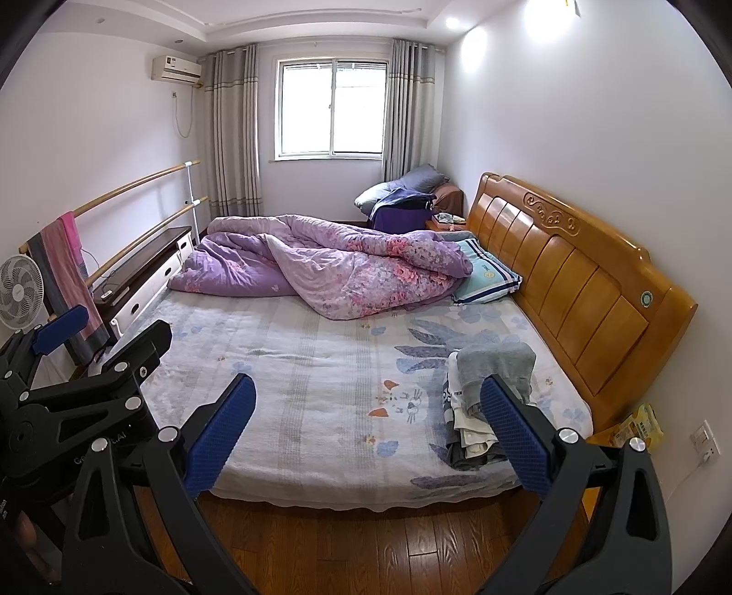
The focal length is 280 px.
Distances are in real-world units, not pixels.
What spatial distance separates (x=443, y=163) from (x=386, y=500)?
3.227 m

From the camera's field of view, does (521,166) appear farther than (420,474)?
Yes

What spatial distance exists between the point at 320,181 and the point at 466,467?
11.156ft

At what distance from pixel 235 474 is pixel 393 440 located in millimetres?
443

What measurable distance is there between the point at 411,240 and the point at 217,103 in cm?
334.1

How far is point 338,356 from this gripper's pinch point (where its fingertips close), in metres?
0.873

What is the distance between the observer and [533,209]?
49.19 inches

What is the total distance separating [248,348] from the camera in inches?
38.72

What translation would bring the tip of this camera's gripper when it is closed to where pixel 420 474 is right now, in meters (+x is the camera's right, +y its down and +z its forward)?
(0.139, 0.412, 0.488)

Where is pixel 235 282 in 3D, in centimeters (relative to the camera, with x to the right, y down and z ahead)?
(-63.5, -8.9, 127.5)

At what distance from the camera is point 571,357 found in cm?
88.1

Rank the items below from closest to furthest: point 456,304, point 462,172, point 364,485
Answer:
point 364,485, point 456,304, point 462,172

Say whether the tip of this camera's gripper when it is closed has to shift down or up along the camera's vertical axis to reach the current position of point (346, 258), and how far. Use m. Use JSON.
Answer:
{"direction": "up", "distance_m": 0.237}

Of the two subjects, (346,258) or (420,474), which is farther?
(346,258)

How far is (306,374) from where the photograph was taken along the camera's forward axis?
89.7 centimetres

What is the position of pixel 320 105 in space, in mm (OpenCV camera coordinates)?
(-573, -2456, 2877)

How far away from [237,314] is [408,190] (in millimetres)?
2052

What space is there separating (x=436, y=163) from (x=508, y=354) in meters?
3.125

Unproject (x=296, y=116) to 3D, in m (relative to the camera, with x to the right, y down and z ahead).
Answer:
(-0.877, -2.338, 2.949)

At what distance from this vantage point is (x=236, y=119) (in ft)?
9.008

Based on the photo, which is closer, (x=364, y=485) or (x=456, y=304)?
(x=364, y=485)

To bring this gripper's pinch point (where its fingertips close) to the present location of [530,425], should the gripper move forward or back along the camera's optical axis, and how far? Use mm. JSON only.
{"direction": "back", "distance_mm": 56}

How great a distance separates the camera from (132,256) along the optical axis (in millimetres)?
1901

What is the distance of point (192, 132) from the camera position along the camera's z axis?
2719mm

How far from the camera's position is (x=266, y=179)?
3249 millimetres

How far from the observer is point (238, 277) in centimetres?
130.2

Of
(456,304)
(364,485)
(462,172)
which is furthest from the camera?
(462,172)
